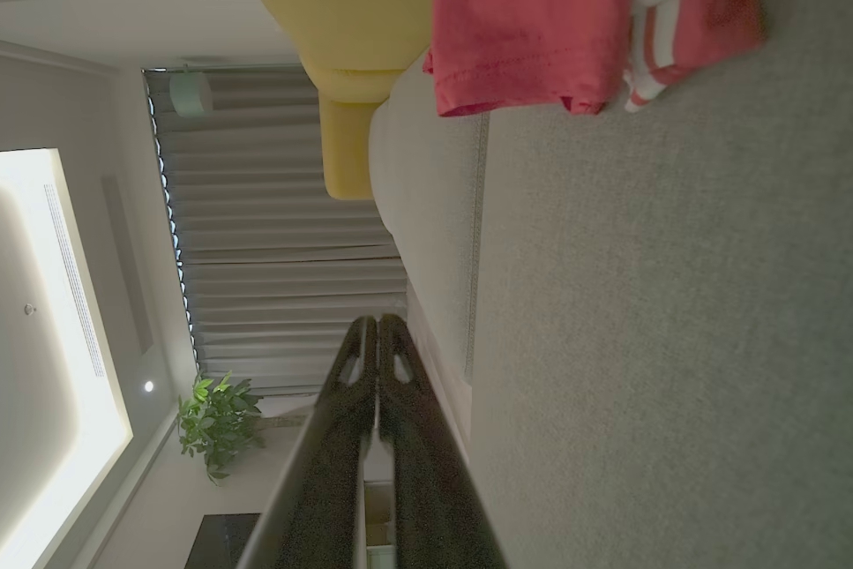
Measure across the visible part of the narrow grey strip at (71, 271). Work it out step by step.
Physical size ≈ 139.7 cm
Edges: (47, 183), (100, 376)
Apparent size = √((100 − 47)² + (376 − 183)²) = 200 px
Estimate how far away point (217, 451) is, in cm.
332.8
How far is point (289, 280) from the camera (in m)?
3.83
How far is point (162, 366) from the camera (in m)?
4.00
